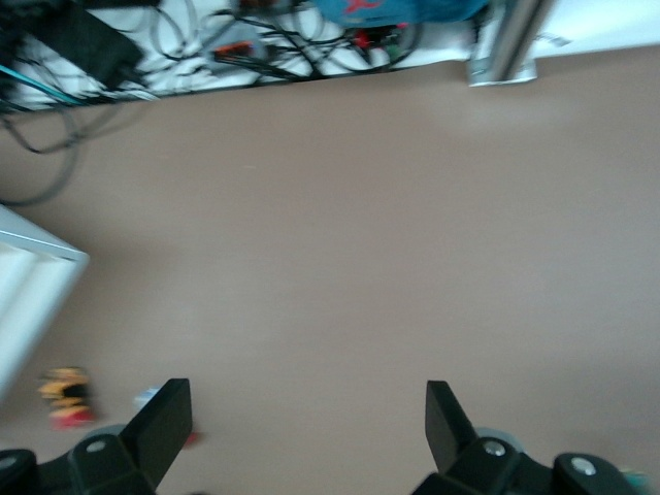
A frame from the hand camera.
Can you tell how far the spot at (48, 158) is from the camera, in centimetres? Answer: 62.0 centimetres
How far is the spot at (136, 382) from me, looking through this camera, in centimetres? Answer: 53.2 centimetres
The spot at (489, 112) is how far from the camera, in centimetres? Answer: 54.8 centimetres
Could you tell me how far apart the spot at (513, 129) and the spot at (496, 85) really are, in centimetres? Answer: 7.0 centimetres
Let me know the depth of the spot at (496, 85). (in centimetres) Answer: 55.4 centimetres
The spot at (18, 334) from the spot at (489, 112), distance, in centimetres? Answer: 72.0 centimetres
Give the depth of the spot at (513, 129) relative to the camera. (in centimetres) Answer: 53.9 centimetres
what is distance of the spot at (270, 293) to the camera
(in centimetres) Answer: 53.4 centimetres
